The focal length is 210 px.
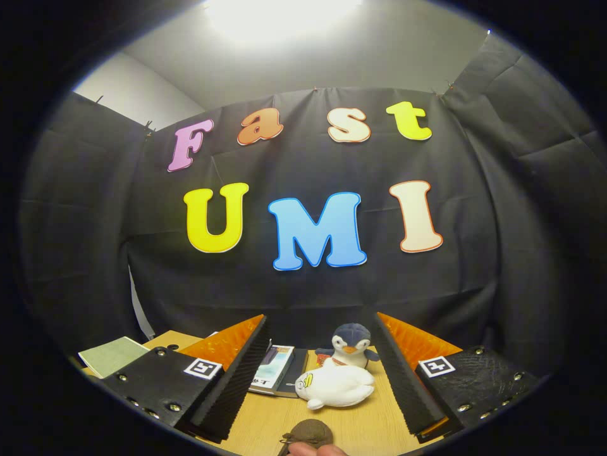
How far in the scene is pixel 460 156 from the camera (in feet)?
2.152

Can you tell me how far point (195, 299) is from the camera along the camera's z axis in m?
0.799

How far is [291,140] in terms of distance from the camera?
32.59 inches

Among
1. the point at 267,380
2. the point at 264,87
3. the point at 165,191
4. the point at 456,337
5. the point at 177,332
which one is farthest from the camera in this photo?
the point at 264,87

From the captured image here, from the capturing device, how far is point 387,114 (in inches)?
29.99

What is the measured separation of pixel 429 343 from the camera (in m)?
0.082

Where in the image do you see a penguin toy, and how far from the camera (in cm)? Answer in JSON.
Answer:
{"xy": [352, 345], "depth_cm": 38.6}

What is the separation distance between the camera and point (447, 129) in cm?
68.2

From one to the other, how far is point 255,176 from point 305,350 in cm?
78.2

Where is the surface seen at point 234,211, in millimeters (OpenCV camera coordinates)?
(-284, -77, 824)

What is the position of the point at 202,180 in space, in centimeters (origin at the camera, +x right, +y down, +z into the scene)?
(-48.1, -25.7, 88.2)

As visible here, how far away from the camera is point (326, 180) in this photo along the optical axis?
0.772 metres

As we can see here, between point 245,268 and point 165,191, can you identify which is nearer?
point 245,268

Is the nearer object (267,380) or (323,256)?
(267,380)

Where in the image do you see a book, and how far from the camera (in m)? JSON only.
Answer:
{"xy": [275, 370], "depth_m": 0.422}

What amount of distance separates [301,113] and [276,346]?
1.094 meters

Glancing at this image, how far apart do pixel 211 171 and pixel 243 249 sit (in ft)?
1.492

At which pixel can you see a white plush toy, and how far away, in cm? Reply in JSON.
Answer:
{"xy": [337, 386], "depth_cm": 30.3}

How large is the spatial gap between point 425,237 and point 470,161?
0.464 metres

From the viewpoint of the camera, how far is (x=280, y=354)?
50.8cm
